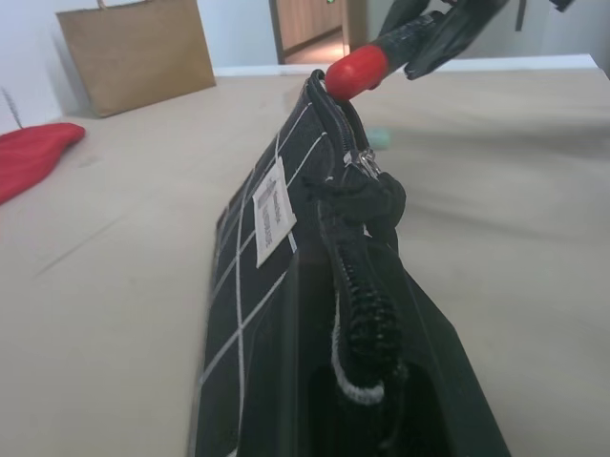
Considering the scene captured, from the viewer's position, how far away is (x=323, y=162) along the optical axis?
0.441ft

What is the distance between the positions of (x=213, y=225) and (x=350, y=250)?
218 millimetres

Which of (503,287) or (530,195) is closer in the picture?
(503,287)

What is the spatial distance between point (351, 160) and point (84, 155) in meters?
0.451

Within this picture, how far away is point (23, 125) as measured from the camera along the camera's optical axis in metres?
0.592

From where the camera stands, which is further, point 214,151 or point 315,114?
point 214,151

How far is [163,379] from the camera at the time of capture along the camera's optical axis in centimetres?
17.2

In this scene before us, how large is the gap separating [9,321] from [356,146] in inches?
8.95

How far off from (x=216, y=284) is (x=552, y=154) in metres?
0.279

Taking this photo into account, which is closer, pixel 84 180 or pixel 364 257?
pixel 364 257

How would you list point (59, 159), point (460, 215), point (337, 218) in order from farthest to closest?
point (59, 159)
point (460, 215)
point (337, 218)

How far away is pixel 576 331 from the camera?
0.532 feet

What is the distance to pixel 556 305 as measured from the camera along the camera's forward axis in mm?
175

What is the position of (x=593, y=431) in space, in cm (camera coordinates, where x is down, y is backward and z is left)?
(7.1, -13.0, -10.1)

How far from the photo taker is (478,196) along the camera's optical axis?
260 mm

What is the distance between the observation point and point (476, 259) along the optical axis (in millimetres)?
207

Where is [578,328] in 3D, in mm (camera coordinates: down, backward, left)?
(44, -163, -121)

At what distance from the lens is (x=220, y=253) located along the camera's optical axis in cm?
21.4

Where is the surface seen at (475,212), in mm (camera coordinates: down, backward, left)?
(-11, -244, -112)

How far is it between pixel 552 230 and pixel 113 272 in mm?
275

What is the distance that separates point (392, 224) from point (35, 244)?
0.298m

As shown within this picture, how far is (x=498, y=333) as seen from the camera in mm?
166

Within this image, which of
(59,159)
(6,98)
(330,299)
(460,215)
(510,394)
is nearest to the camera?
(330,299)
